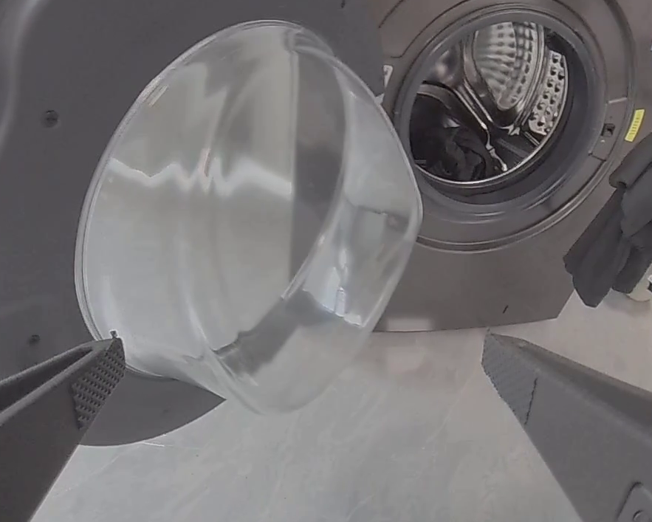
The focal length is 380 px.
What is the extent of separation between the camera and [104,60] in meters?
0.135

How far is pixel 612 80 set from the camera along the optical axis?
1.469 ft

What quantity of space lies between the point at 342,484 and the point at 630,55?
2.514 feet

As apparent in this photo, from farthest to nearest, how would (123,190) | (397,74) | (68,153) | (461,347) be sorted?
(461,347), (397,74), (123,190), (68,153)

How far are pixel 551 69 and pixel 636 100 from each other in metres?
0.146

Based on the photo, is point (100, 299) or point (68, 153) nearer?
point (68, 153)

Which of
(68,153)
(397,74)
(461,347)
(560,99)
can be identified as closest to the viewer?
(68,153)

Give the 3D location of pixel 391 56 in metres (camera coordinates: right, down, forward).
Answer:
(0.085, -0.246, 0.420)

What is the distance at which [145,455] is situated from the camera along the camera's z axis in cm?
57.4

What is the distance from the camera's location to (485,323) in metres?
0.793

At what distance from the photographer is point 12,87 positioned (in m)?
0.108

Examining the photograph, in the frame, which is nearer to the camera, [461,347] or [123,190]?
[123,190]

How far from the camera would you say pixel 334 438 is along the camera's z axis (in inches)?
25.22

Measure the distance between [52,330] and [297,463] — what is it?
51.5 centimetres

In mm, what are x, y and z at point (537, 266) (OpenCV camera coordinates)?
(395, 27, 687)

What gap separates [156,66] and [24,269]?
4.70 inches

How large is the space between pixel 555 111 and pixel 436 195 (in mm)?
261

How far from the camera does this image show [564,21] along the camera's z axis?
0.385m

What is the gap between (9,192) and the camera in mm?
129

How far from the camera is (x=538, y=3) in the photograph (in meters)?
0.373

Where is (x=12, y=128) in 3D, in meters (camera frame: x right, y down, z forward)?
(-0.125, -0.045, 0.116)

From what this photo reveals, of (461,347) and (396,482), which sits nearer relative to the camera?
(396,482)

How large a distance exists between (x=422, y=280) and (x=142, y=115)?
0.589m
